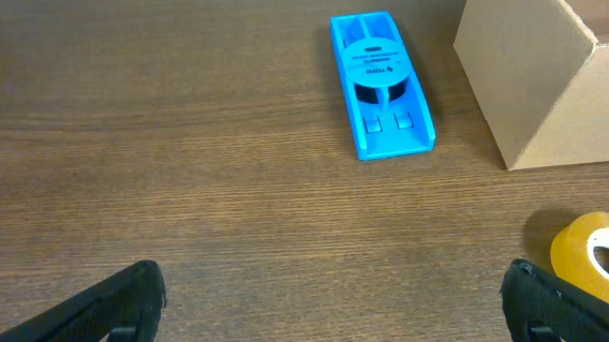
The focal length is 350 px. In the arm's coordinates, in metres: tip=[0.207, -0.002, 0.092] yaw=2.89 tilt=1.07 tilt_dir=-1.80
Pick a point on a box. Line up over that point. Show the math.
Box: at (566, 45)
Going straight down, the gripper lands at: (343, 334)
Gap right in the picture ≈ 0.111 m
Gap up in the picture ≈ 0.113 m
Picture right, in the arm's axes = (cos(yaw), sin(yaw)) = (cos(2.89), sin(2.89)) = (-0.969, 0.249)
Picture up, in the arm's axes = (-sin(yaw), cos(yaw)) = (-0.249, -0.969)
Move = gap right × picture right + gap up × picture up = 0.111 × (-0.969, 0.249) + 0.113 × (-0.249, -0.969) = (-0.136, -0.082) m
New position = tip + move = (0.207, -0.002) + (-0.136, -0.082) = (0.071, -0.084) m
Length of the move = √((-0.136)² + (-0.082)²) = 0.159 m
Lined up before moving (within 0.02 m)? 0.159 ≥ 0.02, so no
